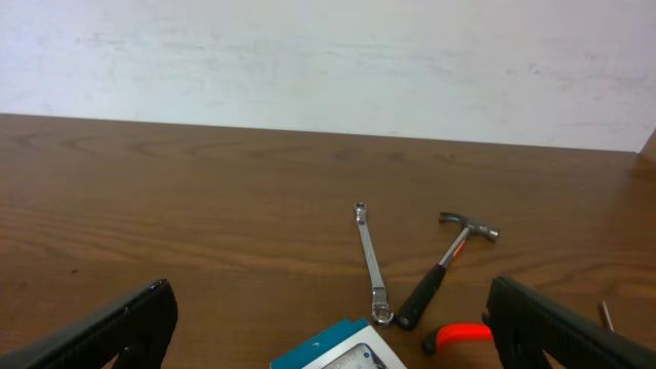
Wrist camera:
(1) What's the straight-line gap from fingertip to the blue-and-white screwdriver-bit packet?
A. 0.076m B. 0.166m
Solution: B. 0.166m
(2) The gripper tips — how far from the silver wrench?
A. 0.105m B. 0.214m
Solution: B. 0.214m
